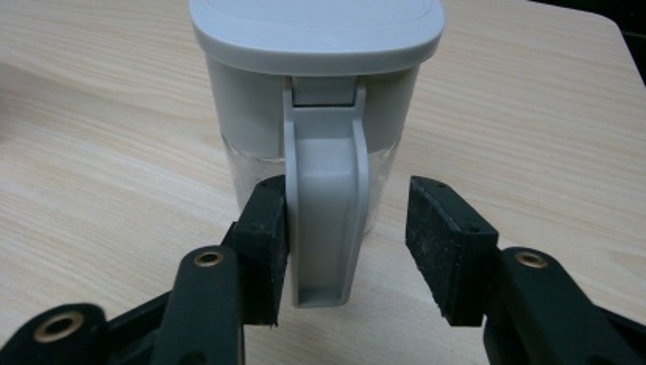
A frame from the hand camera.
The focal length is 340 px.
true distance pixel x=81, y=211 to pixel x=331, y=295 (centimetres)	15.2
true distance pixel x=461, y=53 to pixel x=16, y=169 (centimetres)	34.6
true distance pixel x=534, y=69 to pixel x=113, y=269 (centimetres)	35.1
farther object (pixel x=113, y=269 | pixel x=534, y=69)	pixel x=534, y=69
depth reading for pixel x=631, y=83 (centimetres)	29.4
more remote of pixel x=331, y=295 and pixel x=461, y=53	pixel x=461, y=53
